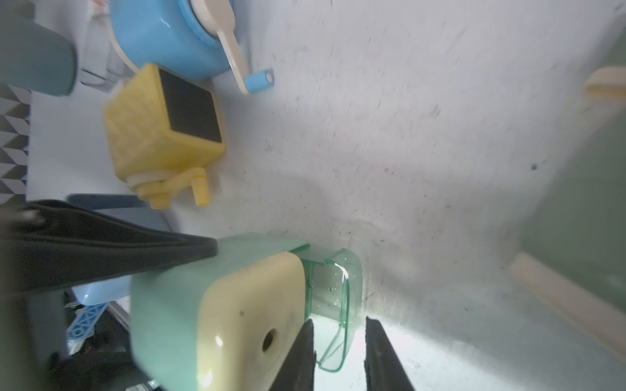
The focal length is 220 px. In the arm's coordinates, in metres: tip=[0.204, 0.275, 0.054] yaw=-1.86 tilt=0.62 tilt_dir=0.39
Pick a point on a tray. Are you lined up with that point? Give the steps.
Tray: at (342, 287)
Spot straight below the gripper: (361, 291)
Gap right in the image: about -0.011 m
Gap up in the image: about 0.001 m
Image right, in the arm's axes = (cos(yaw), sin(yaw)) = (cos(-1.86), sin(-1.86)) = (-0.285, -0.958)
Image up, in the arm's axes = (-sin(yaw), cos(yaw)) = (0.958, -0.285)
Move = gap right * image right + gap up * image up = -0.011 * (-0.285, -0.958) + 0.001 * (0.958, -0.285) = (0.004, 0.010) m
New position = tip + move = (0.204, 0.275) + (0.004, 0.010) = (0.208, 0.285) m
Length of the move = sqrt(0.004^2 + 0.010^2) = 0.011 m
Lined up (within 0.02 m)? 0.011 < 0.02, so yes
